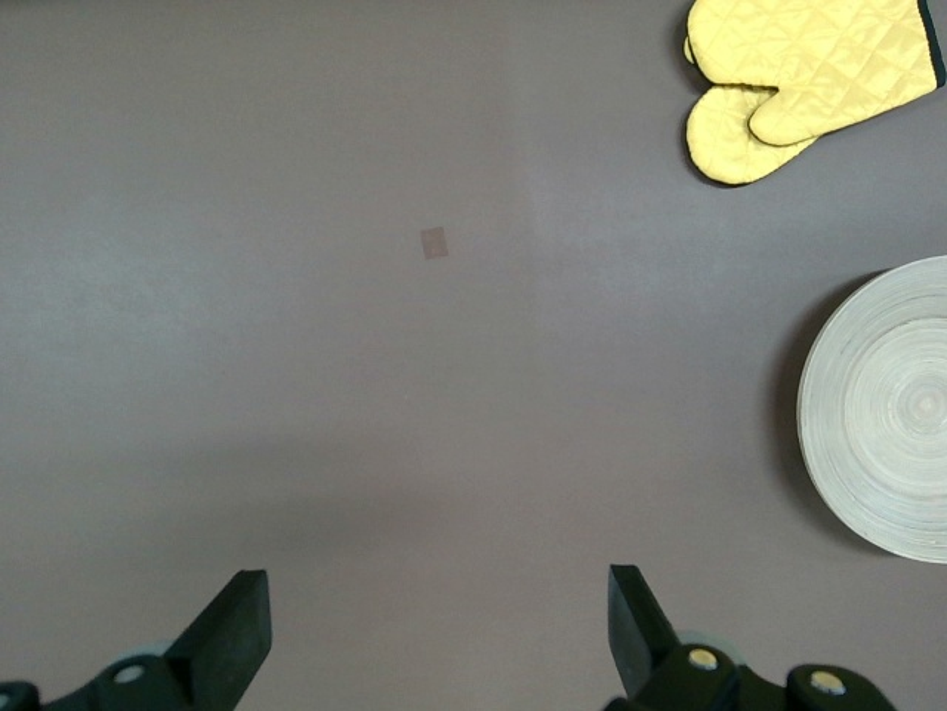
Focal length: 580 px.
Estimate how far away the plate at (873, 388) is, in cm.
56.9
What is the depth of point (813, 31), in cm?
54.4
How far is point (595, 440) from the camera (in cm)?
58.9
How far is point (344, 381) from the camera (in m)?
0.58
